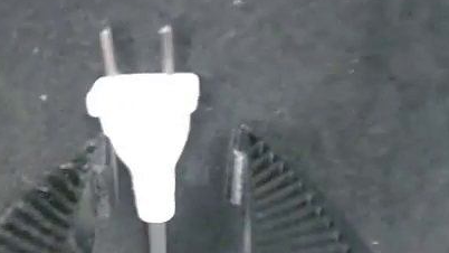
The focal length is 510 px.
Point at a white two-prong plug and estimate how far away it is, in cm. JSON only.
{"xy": [142, 109], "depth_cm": 10.9}
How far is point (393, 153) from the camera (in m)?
0.134
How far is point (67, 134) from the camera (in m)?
0.124
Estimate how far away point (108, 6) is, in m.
0.113
